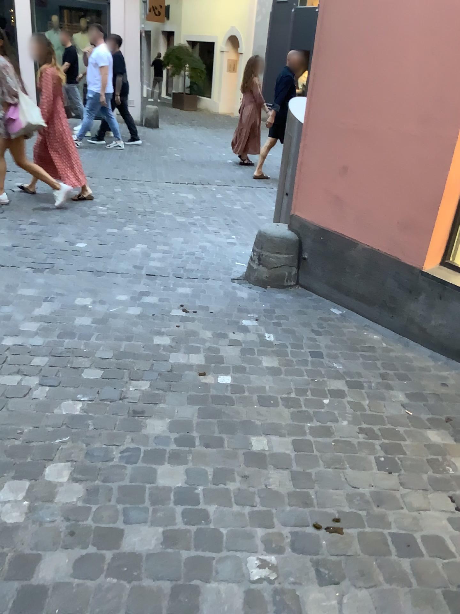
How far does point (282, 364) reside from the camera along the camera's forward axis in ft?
8.68

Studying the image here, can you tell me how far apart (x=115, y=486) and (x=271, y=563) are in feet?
1.90

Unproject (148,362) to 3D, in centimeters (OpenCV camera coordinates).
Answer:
(-40, 31, 255)

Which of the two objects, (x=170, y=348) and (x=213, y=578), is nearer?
(x=213, y=578)

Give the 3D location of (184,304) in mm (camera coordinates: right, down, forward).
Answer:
(-289, 28, 3291)

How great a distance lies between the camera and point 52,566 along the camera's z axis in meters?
1.42

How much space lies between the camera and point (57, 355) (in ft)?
8.33

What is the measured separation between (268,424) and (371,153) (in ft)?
5.87

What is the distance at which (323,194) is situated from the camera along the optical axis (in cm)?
343

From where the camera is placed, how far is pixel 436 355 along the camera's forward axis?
2.84 m

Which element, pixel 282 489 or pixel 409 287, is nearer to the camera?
pixel 282 489

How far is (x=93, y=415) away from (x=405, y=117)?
87.9 inches

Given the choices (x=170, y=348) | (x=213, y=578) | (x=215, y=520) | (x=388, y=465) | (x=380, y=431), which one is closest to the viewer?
(x=213, y=578)

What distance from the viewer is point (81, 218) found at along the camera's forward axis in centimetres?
486

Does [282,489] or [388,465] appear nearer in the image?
[282,489]

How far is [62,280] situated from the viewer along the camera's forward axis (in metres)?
3.49

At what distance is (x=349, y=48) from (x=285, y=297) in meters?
1.61

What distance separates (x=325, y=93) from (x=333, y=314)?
142 centimetres

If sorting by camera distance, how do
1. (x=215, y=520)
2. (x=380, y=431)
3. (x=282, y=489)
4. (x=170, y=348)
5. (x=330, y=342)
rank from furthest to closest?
1. (x=330, y=342)
2. (x=170, y=348)
3. (x=380, y=431)
4. (x=282, y=489)
5. (x=215, y=520)

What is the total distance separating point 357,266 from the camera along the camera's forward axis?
3283 millimetres

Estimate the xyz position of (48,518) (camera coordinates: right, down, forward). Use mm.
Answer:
(-561, 674, 1573)

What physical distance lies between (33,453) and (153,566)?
0.67 metres

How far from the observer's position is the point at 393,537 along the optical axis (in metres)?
1.61
